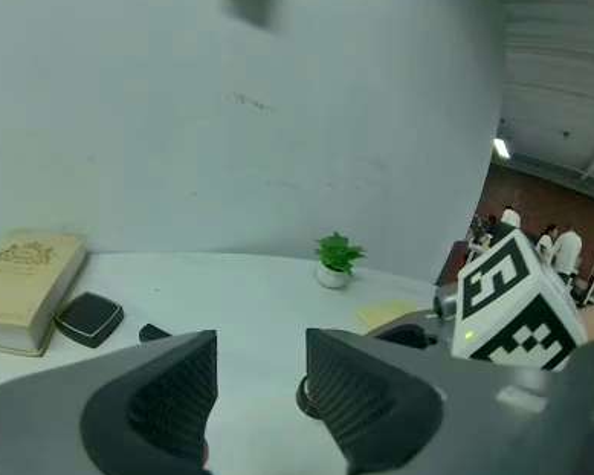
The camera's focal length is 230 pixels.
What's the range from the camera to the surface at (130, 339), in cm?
21.9 centimetres.
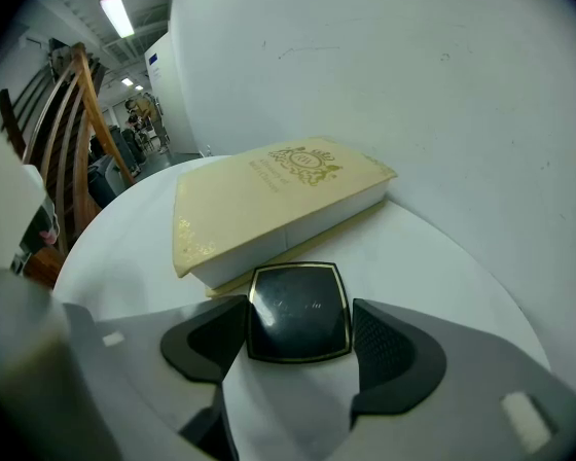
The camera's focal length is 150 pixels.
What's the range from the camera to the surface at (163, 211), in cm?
20.7 centimetres.
